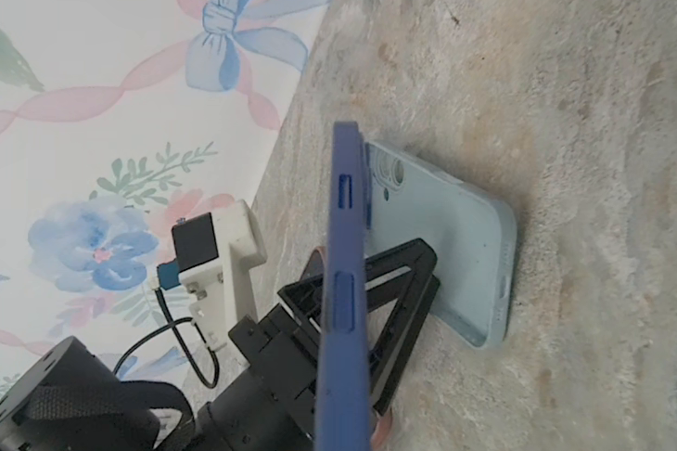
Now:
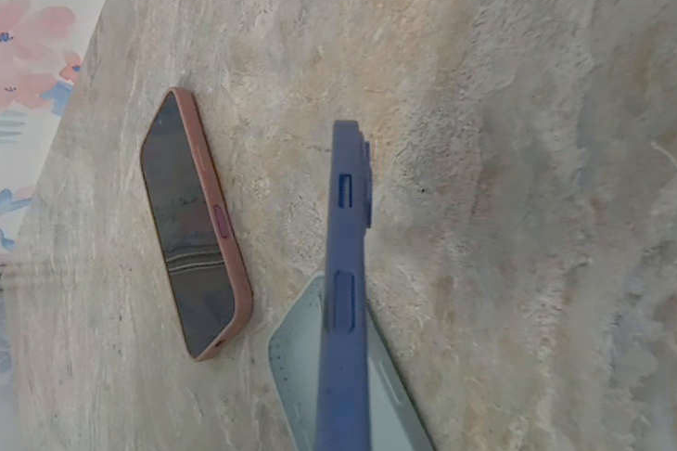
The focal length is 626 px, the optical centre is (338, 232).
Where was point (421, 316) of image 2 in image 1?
[529, 406]
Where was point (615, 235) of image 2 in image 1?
[665, 319]
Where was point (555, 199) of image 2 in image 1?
[618, 298]
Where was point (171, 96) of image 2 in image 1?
[316, 253]
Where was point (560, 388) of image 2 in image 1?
[644, 448]
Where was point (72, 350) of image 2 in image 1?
out of view
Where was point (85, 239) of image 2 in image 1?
hidden
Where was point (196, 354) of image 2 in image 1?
out of view
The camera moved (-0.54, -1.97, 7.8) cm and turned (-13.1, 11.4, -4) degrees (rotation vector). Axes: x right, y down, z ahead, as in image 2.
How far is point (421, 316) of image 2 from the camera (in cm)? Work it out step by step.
In image 1: (529, 406)
Lens distortion: small, but non-square pixels can throw off triangulation
Depth ≈ 24.1 cm
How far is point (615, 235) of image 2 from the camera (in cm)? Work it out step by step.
In image 1: (665, 319)
Lens distortion: small
Without the rotation = (665, 319) rotated by (13.1, -11.4, 4) degrees = (516, 190)
Disparity in x = 516 − 615 = -99 px
Pixels from centre = 516 − 338 = 178 px
Depth = (focal length × move right − pixels from centre × move ahead) ÷ disparity = (626 × (-0.54) − 178 × 7.8) ÷ (-99) = (-338.04 − 1388.4) ÷ (-99) = -1726.44 ÷ (-99) = 17.4 cm
